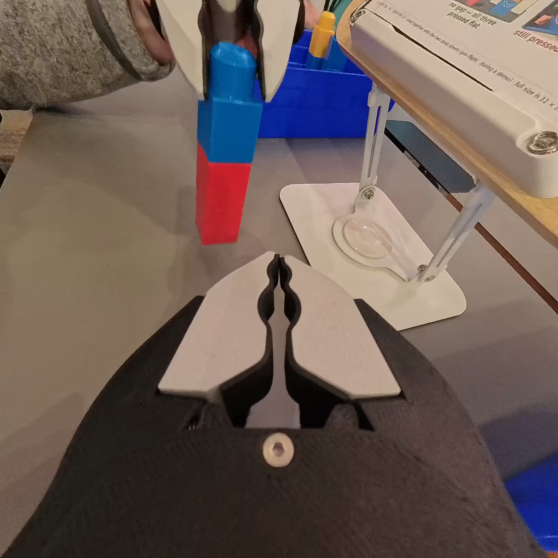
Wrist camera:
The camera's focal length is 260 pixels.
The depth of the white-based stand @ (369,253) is 11.4 in.
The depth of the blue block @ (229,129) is 6.0 in.
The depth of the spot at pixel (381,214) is 13.7 in.
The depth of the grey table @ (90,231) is 9.7 in.
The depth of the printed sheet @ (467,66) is 6.2 in.
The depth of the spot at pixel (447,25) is 6.9 in.
